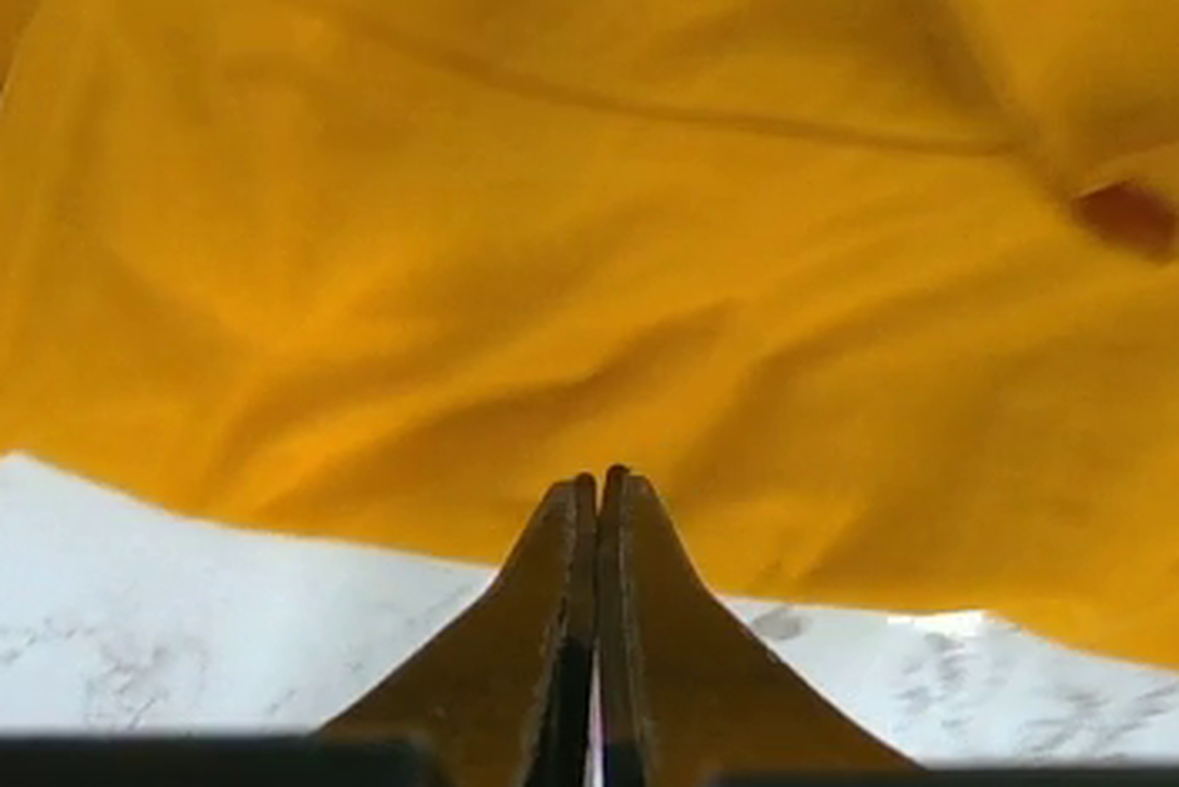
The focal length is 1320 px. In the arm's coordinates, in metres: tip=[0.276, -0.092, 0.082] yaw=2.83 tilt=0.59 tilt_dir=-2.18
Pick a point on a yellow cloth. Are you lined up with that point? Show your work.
Yellow cloth: pixel (574, 21)
Going straight down, the gripper lands at: (535, 363)
Gap right in the picture ≈ 0.005 m
Gap up in the picture ≈ 0.050 m
Picture right, in the arm's axes = (cos(yaw), sin(yaw)) = (cos(2.83), sin(2.83)) = (-0.952, 0.307)
Picture up, in the arm's axes = (-sin(yaw), cos(yaw)) = (-0.307, -0.952)
Move = gap right · picture right + gap up · picture up = 0.005 · (-0.952, 0.307) + 0.050 · (-0.307, -0.952) = (-0.020, -0.046) m
New position = tip + move = (0.276, -0.092) + (-0.020, -0.046) = (0.256, -0.138) m
Distance to move = √((-0.020)² + (-0.046)²) = 0.050 m
Lined up (within 0.02 m)? 0.050 ≥ 0.02, so no
